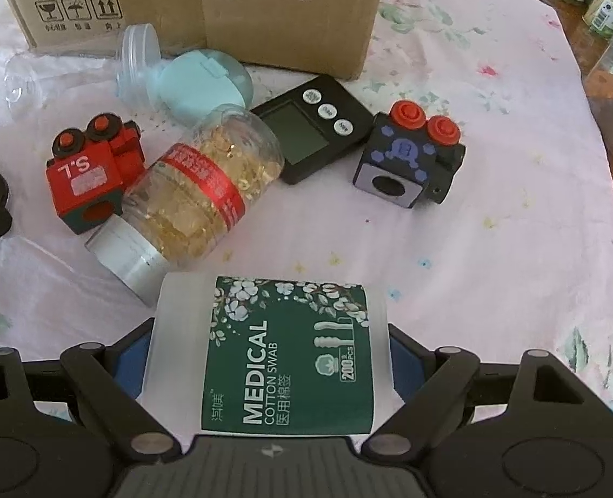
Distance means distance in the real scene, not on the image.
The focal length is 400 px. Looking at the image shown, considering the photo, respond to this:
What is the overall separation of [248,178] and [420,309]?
0.102 meters

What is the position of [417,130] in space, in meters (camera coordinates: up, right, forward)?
(0.061, 0.058, 0.198)

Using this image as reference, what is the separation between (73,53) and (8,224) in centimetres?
14.2

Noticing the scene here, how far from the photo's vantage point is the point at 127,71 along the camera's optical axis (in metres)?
0.177

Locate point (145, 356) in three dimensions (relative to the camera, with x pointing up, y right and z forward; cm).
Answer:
(-3.3, -4.8, 11.3)

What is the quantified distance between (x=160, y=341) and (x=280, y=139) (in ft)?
0.431

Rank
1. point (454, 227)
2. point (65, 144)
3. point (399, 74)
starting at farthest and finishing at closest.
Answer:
point (399, 74)
point (454, 227)
point (65, 144)

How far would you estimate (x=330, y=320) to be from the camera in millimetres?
125

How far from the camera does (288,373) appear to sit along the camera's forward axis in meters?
0.115

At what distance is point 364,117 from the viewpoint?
220mm

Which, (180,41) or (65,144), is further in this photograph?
(180,41)

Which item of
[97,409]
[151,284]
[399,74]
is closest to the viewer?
[97,409]

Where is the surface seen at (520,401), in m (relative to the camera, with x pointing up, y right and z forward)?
(-0.030, 0.043, 0.068)

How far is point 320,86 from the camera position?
0.740 feet

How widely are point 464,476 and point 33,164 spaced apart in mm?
249

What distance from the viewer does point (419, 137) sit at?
0.637ft

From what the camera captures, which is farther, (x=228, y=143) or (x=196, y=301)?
(x=228, y=143)

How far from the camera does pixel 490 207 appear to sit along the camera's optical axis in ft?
0.709

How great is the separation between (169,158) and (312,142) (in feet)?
0.271

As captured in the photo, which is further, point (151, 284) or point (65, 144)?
point (65, 144)

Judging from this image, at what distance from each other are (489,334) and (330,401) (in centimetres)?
11.3

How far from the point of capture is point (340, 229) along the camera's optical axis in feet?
0.657

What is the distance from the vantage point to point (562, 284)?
202 mm
